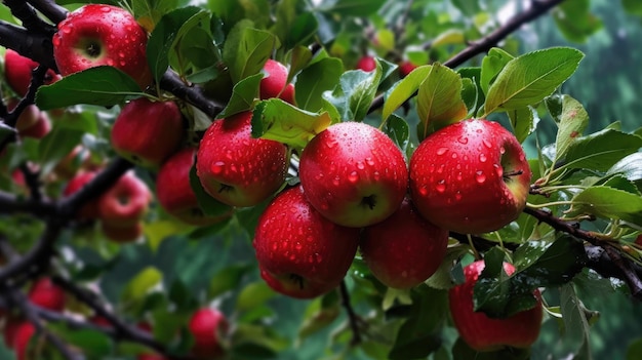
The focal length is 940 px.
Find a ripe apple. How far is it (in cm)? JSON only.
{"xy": [470, 176], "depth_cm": 58.5}
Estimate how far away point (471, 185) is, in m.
0.584
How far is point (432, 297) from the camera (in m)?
0.770
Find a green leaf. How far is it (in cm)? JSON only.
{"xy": [88, 89], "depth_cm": 63.6}
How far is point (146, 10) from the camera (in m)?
0.677
